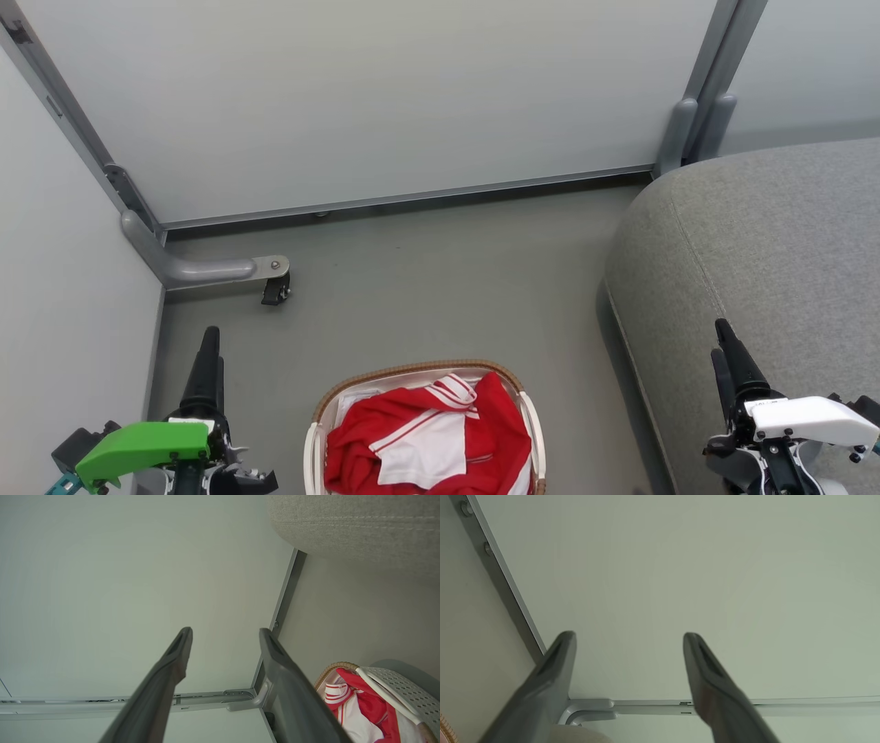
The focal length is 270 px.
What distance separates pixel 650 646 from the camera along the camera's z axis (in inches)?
29.77

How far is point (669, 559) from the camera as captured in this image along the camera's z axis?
1.984ft

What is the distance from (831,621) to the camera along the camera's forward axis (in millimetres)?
678

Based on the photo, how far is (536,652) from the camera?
33.57 inches

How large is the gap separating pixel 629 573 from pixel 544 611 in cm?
26.3

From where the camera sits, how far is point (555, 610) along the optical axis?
2.263 ft

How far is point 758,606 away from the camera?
66.7 centimetres

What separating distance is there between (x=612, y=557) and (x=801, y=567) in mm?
402

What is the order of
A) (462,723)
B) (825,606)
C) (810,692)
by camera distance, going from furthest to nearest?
(810,692), (825,606), (462,723)

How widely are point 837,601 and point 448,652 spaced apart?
0.862 m

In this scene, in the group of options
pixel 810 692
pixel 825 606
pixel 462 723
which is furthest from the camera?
pixel 810 692

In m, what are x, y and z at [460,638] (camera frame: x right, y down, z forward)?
(-0.450, 0.044, 0.543)

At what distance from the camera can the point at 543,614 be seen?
0.697 metres

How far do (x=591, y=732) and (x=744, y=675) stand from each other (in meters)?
0.467

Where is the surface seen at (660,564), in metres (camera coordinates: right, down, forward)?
(0.001, -0.124, 0.610)

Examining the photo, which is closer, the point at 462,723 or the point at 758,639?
the point at 462,723

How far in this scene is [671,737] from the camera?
1022mm

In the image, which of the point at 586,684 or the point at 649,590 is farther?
the point at 586,684

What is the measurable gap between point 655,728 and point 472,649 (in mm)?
690

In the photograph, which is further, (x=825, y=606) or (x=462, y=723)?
(x=825, y=606)

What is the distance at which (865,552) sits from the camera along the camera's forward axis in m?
0.573

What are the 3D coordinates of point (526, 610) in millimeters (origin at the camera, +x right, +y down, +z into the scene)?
(-365, -25, 691)

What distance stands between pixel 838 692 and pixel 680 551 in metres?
0.637
